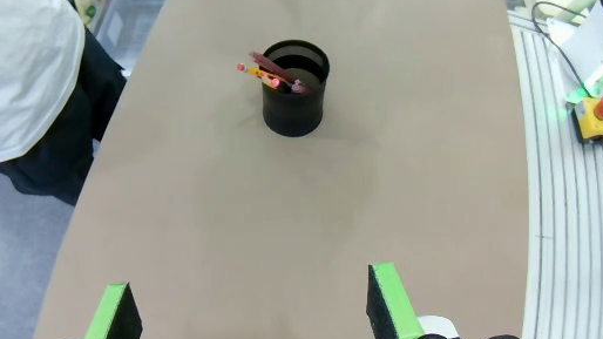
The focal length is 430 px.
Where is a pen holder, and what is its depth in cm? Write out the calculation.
Location: (292, 115)
Opposite edges: (296, 40), (296, 136)
Size in pixels = 136 − 40 = 96 px
True size ≈ 12.3 cm
Distance from the camera = focal length × true size / size in pixels = 430 × 12.3 / 96 = 55.1 cm
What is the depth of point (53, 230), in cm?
154.0
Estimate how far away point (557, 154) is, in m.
0.650
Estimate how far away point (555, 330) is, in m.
0.530
